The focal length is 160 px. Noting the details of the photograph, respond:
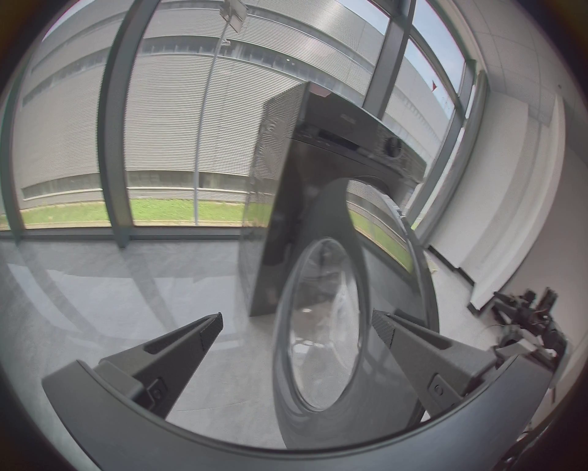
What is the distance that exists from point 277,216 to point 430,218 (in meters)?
2.375

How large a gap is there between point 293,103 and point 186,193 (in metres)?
0.859

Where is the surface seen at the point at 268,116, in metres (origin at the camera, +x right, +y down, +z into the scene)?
(-0.075, -0.357, 0.411)

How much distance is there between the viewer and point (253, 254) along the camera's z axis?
515 mm

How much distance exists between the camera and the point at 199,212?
0.935 meters

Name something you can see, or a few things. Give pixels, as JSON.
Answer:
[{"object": "door", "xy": [324, 324]}]

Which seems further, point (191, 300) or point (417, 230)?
point (417, 230)

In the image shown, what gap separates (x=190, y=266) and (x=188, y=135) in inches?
27.87

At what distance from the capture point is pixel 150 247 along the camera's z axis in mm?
772

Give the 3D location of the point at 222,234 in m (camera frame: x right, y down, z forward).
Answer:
(-0.476, -0.006, 1.024)

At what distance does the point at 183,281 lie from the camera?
692mm

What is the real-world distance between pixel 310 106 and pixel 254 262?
1.461 feet

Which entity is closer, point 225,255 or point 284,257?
point 284,257

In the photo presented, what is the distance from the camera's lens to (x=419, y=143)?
1.138m

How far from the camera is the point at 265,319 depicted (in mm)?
679

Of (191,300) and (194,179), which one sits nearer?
(191,300)

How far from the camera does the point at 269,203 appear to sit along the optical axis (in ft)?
1.209

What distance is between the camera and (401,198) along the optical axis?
0.530 metres
